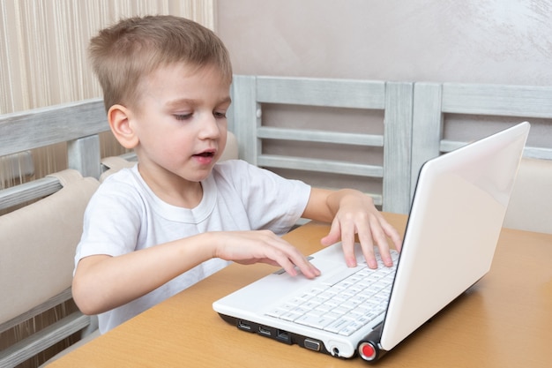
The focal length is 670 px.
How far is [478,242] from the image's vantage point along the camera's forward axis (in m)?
0.80

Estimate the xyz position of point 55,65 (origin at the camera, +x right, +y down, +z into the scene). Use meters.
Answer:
(-0.49, -0.26, 1.48)

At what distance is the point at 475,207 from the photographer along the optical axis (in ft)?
2.38

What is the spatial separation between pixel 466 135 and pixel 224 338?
3.94 feet

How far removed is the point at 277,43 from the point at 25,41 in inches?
30.9

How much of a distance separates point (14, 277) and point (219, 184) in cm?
38

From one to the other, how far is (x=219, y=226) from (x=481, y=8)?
958 mm

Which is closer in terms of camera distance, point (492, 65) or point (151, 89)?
point (151, 89)

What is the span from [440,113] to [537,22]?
0.31 meters

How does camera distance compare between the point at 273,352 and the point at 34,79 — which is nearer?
the point at 273,352

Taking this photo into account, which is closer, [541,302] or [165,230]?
[541,302]

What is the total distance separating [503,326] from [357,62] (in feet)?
3.93

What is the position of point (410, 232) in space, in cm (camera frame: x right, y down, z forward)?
(12, 4, 60)

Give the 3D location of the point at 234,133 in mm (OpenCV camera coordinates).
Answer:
(-124, -152, 2016)

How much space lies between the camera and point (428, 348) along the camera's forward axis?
714 mm

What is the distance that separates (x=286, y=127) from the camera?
2023mm

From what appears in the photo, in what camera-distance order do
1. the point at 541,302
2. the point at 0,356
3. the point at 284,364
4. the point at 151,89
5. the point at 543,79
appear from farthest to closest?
the point at 543,79, the point at 0,356, the point at 151,89, the point at 541,302, the point at 284,364

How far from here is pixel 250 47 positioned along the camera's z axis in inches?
78.7

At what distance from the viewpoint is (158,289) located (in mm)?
1027

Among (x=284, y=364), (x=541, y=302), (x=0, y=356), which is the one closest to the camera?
(x=284, y=364)

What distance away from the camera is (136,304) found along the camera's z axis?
1014 millimetres

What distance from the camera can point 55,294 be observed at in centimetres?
125

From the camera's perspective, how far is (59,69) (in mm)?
1490
